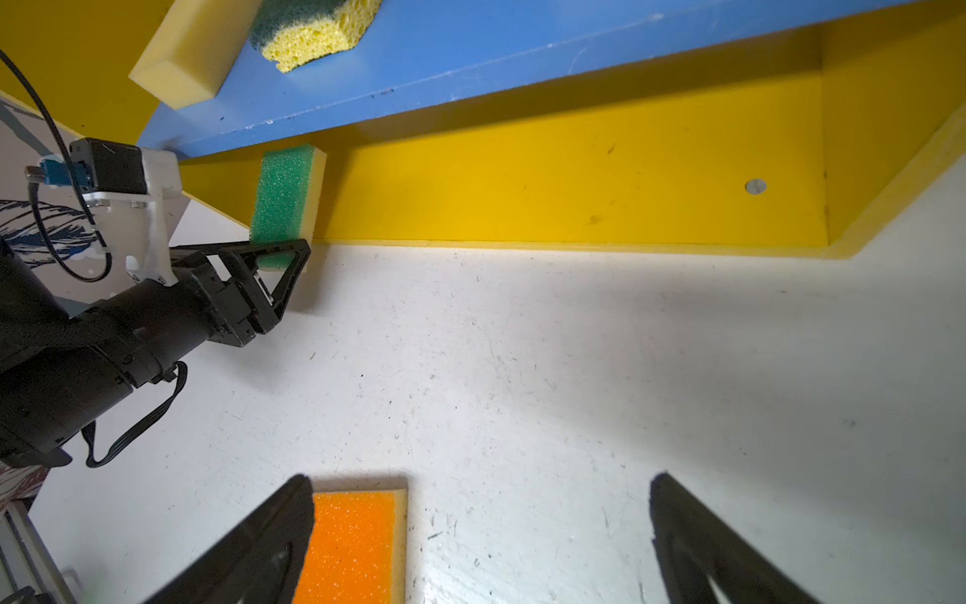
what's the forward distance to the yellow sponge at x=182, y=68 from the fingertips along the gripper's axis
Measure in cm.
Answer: 20.9 cm.
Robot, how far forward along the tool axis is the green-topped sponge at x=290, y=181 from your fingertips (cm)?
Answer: 28.2 cm.
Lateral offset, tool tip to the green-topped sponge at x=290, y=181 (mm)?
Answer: Left by 183 mm.
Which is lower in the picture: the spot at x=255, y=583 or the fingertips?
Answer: The spot at x=255, y=583.
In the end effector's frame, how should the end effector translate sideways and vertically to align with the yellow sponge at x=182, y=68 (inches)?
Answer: Left by 7.8 in, up by 4.5 in.
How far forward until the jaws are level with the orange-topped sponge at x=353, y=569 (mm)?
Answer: 58 mm.
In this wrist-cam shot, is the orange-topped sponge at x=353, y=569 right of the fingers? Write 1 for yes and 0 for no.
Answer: 0
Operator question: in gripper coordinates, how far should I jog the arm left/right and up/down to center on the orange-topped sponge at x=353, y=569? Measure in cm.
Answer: Left by 7.9 cm, down by 15.3 cm.
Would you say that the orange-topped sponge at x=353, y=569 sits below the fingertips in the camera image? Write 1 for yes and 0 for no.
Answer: 1.
